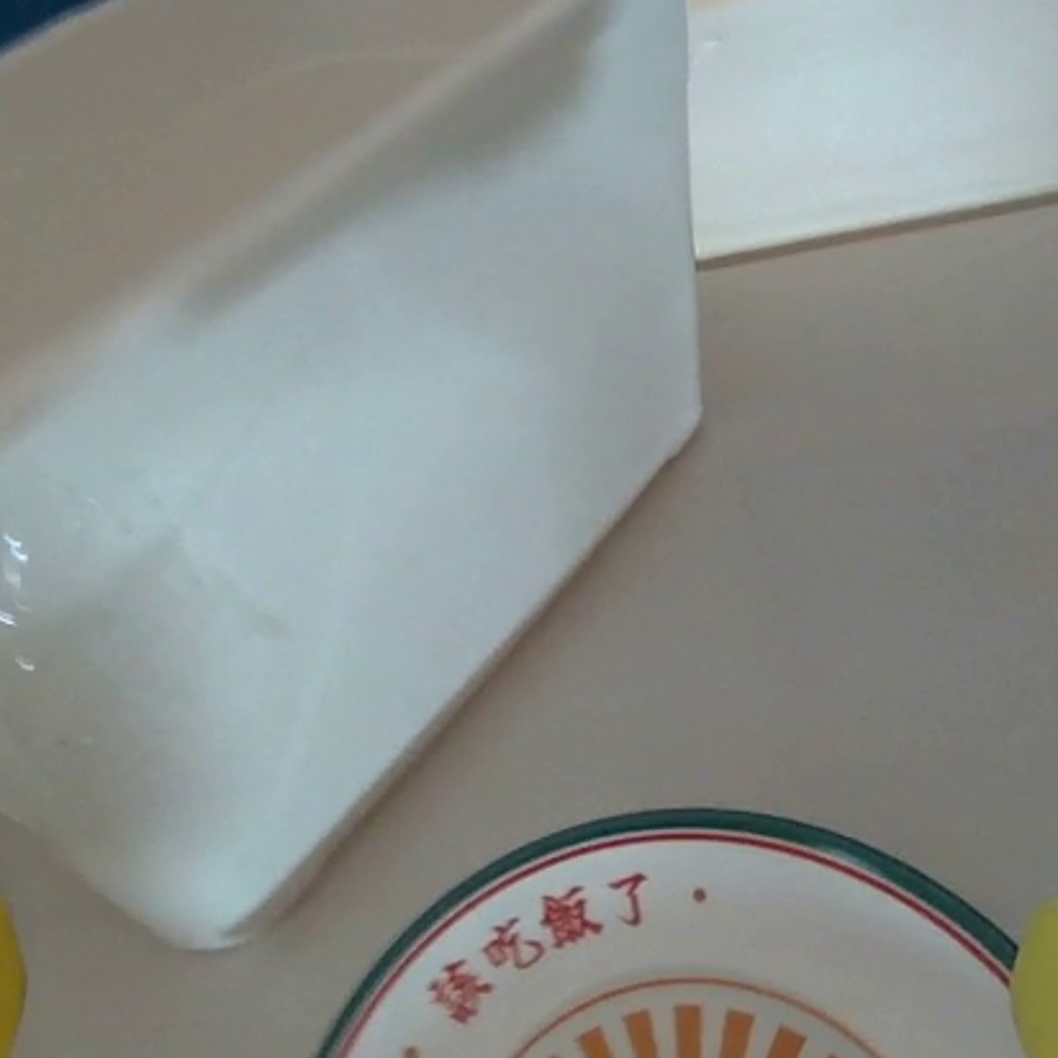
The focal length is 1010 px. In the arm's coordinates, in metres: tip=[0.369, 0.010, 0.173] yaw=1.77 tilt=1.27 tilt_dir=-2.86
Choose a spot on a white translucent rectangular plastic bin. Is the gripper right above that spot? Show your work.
White translucent rectangular plastic bin: at (332, 489)
Going straight down, the gripper lands: below the image
Offset right in the image ≈ -0.056 m
Offset up in the image ≈ 0.143 m
Image right, in the arm's axes = (cos(yaw), sin(yaw)) = (cos(1.77), sin(1.77)) = (-0.198, 0.980)
Image up, in the arm's axes = (-sin(yaw), cos(yaw)) = (-0.980, -0.198)
Move = offset right × image right + offset up × image up = -0.056 × (-0.198, 0.980) + 0.143 × (-0.980, -0.198) = (-0.129, -0.083) m
Goal = tip + move = (0.369, 0.010) + (-0.129, -0.083) = (0.240, -0.073) m
Distance to move = √((-0.129)² + (-0.083)²) = 0.153 m
Lined up (within 0.02 m)? 0.153 ≥ 0.02, so no
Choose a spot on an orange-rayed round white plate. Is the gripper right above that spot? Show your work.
Orange-rayed round white plate: at (561, 946)
Going straight down, the gripper lands: below the image
Offset right in the image ≈ -0.025 m
Offset up in the image ≈ 0.077 m
Image right, in the arm's axes = (cos(yaw), sin(yaw)) = (cos(1.77), sin(1.77)) = (-0.198, 0.980)
Image up, in the arm's axes = (-sin(yaw), cos(yaw)) = (-0.980, -0.198)
Move = offset right × image right + offset up × image up = -0.025 × (-0.198, 0.980) + 0.077 × (-0.980, -0.198) = (-0.071, -0.040) m
Goal = tip + move = (0.369, 0.010) + (-0.071, -0.040) = (0.298, -0.030) m
Distance to move = √((-0.071)² + (-0.040)²) = 0.081 m
Lined up (within 0.02 m)? 0.081 ≥ 0.02, so no
